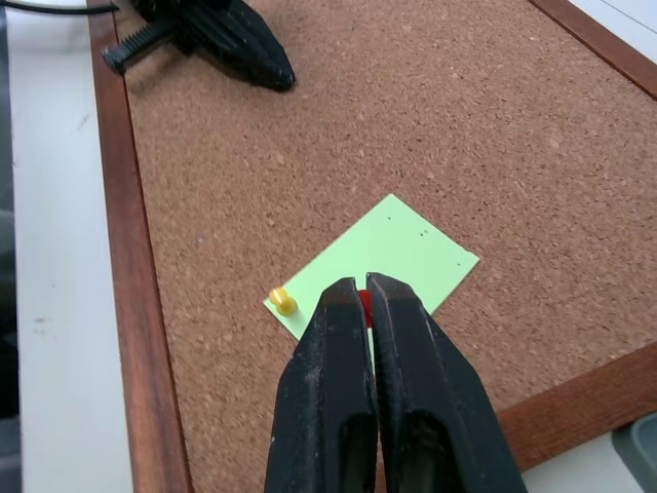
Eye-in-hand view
Query: In this picture, how far from the camera is the surface at <71, 200>?
1: 389 millimetres 2: 103 millimetres 3: 200 millimetres
Result: 3
Query: Looking at this photo, what's the depth of the surface at <643, 214>?
1: 172 millimetres 2: 366 millimetres
Result: 1
Query: is the surface at <85, 359> more distant from the lens than the surface at <137, 164>
1: Yes 2: No
Result: 2
Query: I'm checking: the surface at <30, 323> further than 300 millimetres from the camera?
1: No 2: Yes
Result: 1
Query: Calculate the distance from the surface at <643, 214> to the surface at <472, 262>.
1: 79 millimetres 2: 24 millimetres 3: 13 millimetres 4: 43 millimetres
Result: 1
Query: What distance separates the surface at <472, 262> from the camera?
1: 166 millimetres 2: 259 millimetres 3: 107 millimetres 4: 404 millimetres
Result: 1
Query: Could you estimate how far the surface at <482, 111> is from the camera?
1: 210 millimetres 2: 375 millimetres
Result: 1
